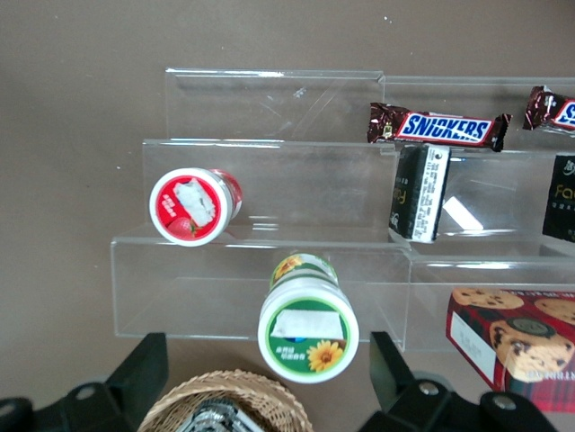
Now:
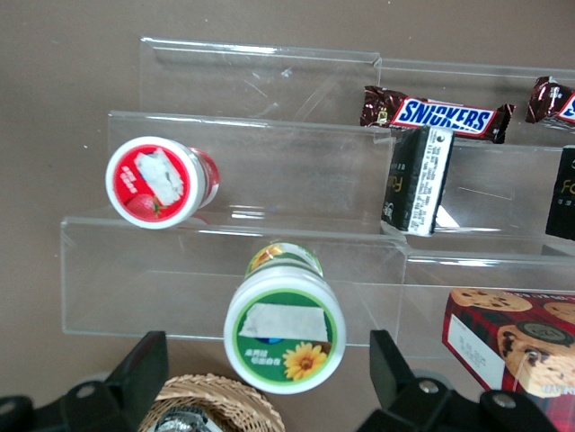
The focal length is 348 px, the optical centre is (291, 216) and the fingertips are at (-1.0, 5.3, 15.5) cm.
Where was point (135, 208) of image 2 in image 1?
[175, 229]
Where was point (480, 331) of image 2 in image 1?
[476, 327]
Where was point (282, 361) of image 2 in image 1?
[306, 356]
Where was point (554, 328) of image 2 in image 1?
[539, 322]
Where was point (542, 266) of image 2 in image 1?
[536, 266]
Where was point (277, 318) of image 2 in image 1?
[301, 321]
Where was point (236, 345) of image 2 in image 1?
[269, 343]
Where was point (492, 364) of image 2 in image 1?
[486, 355]
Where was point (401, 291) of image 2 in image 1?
[408, 290]
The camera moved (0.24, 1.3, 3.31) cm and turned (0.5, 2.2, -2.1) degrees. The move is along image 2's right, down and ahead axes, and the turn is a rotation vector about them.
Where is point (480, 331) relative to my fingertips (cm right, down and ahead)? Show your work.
Match in image 1: (476, 327)
Lens distortion: small
Without the rotation = (476, 327) rotated by (-0.5, -2.2, 2.1) degrees = (456, 335)
Disparity in x = 456 - 480 = -24 px
Pixels from centre = 456 - 291 = 165 px
Depth = (focal length * move right - pixels from centre * move ahead) / disparity = (348 * 0.24 - 165 * 3.31) / (-24) = (83.52 - 546.15) / (-24) = -462.63 / (-24) = 19.3 cm
Right of the camera = (x - centre x) * depth / focal length = (480 - 291) * 19.3 / 348 = 10.5 cm
Down from the camera = (y - centre y) * depth / focal length = (331 - 216) * 19.3 / 348 = 6.4 cm
From the fingertips = (right, down, depth) - fingertips = (10.5, 6.4, 19.3) - (-1.0, 5.3, 15.5) = (11.5, 1.1, 3.8) cm
Is that point where the fingertips would close? no
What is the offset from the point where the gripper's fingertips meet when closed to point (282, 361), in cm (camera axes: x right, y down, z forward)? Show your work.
Match in image 1: (306, 356)
Lens distortion: small
Without the rotation = (306, 356) rotated by (-0.5, -2.2, 2.1) degrees = (287, 360)
Disparity in x = 287 - 282 = 5 px, too small to triangulate
Estimated depth: about 15.2 cm
Right of the camera = (x - centre x) * depth / focal length = (282 - 291) * 15.2 / 348 = -0.4 cm
Down from the camera = (y - centre y) * depth / focal length = (361 - 216) * 15.2 / 348 = 6.3 cm
From the fingertips = (right, down, depth) - fingertips = (-0.4, 6.3, 15.2) - (-1.0, 5.3, 15.5) = (0.6, 1.0, -0.3) cm
Is that point where the fingertips would close? maybe
